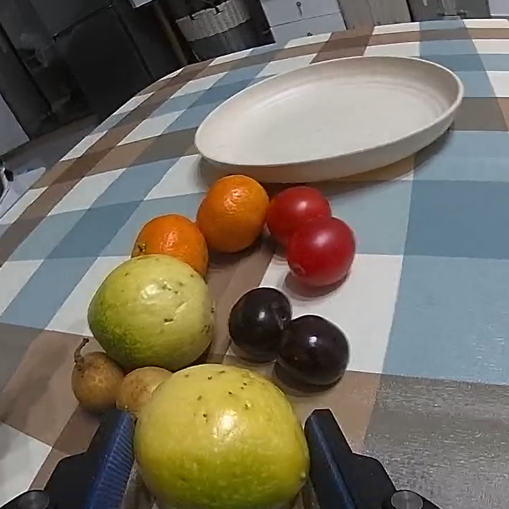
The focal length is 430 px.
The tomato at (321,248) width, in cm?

2.9 cm

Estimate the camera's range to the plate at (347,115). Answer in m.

0.290 m

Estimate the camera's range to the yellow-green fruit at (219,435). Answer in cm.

10.3 cm

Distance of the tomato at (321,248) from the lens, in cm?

17.1 cm

